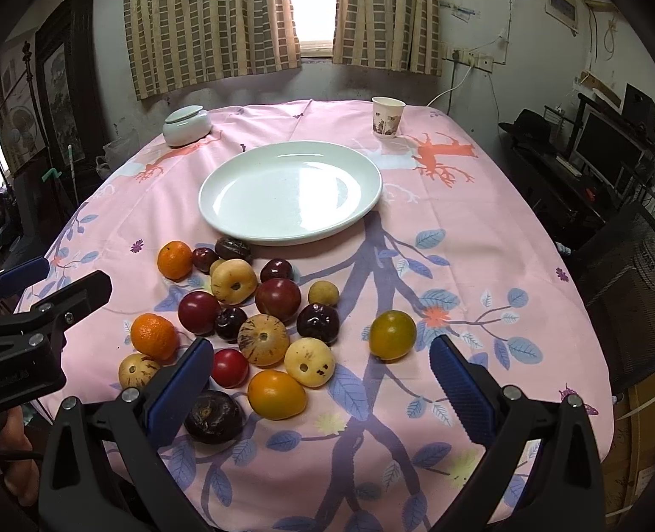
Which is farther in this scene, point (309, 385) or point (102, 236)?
point (102, 236)

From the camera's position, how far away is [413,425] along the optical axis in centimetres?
16.5

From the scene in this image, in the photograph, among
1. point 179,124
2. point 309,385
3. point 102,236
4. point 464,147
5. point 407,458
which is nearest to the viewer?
point 407,458

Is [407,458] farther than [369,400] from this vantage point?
No

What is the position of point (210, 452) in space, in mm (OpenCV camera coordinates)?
(-86, 140, 143)

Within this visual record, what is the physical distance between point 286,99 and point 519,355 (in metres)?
1.33

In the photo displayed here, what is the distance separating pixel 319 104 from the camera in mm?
674

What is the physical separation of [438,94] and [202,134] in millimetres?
1077

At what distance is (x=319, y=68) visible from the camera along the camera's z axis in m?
0.96

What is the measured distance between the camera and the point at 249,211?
1.110 feet

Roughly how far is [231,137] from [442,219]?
0.49 metres

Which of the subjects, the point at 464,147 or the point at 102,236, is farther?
the point at 464,147

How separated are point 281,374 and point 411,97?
130.3 centimetres

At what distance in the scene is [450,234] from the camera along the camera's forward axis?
0.994 ft

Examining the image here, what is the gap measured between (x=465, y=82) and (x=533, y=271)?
1.18m

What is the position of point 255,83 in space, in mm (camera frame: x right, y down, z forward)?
(-350, -900, 1023)

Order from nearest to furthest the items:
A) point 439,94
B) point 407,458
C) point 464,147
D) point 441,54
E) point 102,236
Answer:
point 407,458, point 102,236, point 464,147, point 441,54, point 439,94

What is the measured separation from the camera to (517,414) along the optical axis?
0.05m

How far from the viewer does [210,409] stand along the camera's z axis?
0.16 metres

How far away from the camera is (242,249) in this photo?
26.7 cm

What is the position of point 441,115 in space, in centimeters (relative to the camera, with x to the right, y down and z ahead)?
(33.8, -44.4, 62.6)

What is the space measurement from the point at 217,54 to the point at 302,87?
0.45 meters

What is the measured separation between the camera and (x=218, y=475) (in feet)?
0.43
